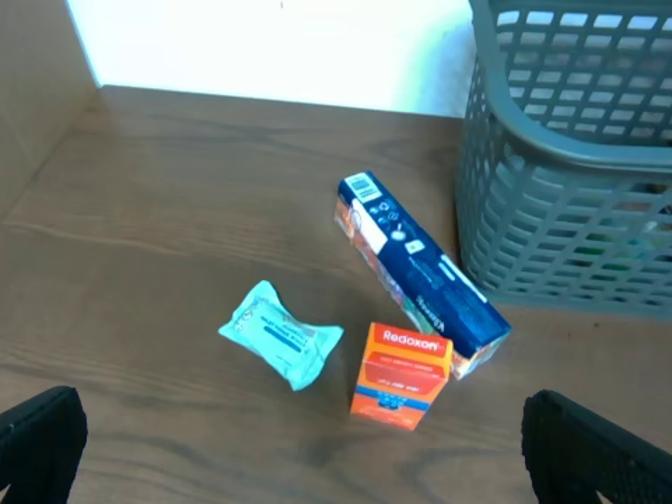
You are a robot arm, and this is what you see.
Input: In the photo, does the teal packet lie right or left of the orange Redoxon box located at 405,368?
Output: Left.
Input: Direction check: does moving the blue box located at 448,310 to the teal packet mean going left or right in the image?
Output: Left.
